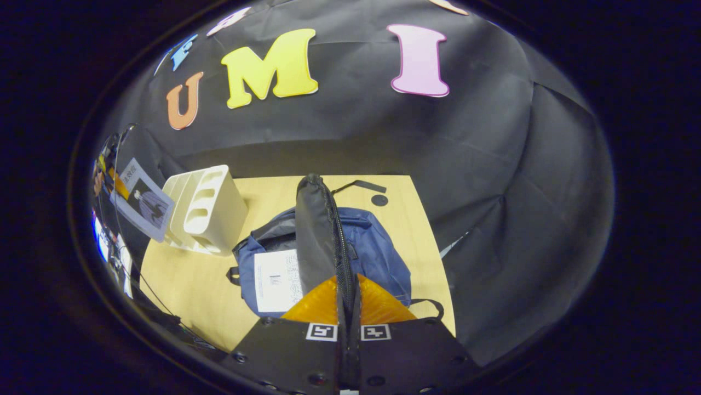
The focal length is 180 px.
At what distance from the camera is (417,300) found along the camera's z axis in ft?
1.207

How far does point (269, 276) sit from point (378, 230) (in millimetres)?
298

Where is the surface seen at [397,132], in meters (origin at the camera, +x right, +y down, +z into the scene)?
(0.164, -0.302, 0.514)

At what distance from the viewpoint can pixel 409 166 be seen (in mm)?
624

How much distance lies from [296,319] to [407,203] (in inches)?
22.99

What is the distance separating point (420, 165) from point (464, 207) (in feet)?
1.101

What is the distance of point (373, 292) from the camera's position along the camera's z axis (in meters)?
0.113

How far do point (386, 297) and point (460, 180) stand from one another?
27.37 inches

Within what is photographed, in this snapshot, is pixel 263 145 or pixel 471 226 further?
pixel 471 226

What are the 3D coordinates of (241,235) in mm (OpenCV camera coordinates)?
(-354, 79, 529)

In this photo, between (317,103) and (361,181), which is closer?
(317,103)

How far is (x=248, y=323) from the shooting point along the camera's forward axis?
0.329 m

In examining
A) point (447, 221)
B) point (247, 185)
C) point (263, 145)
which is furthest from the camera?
point (447, 221)

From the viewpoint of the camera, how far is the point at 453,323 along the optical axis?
311 mm

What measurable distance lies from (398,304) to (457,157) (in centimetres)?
64.8

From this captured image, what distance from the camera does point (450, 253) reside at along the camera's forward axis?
991 mm

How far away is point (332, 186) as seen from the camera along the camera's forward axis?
0.670 m

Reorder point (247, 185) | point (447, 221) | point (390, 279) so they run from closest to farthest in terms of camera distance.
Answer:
point (390, 279) → point (247, 185) → point (447, 221)

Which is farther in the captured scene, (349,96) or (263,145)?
(263,145)

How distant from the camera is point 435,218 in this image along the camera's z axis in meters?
0.804

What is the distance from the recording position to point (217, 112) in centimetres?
44.7

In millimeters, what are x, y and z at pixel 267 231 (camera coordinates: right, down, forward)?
(-210, 51, 442)

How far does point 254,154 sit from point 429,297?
0.808 metres
